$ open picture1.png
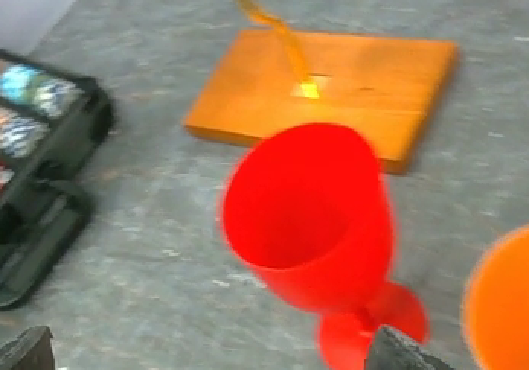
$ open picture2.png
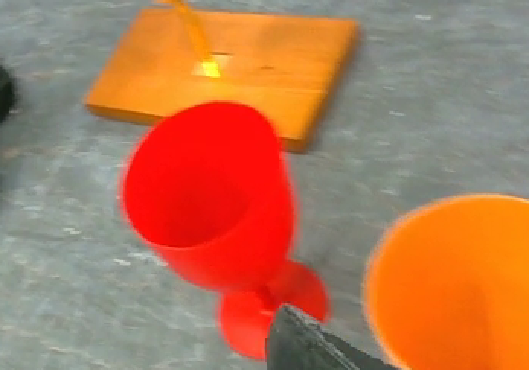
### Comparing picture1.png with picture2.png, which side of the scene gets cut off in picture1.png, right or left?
Right.

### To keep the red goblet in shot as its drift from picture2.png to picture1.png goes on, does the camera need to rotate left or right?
Right.

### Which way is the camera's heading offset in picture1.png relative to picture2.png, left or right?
Left.

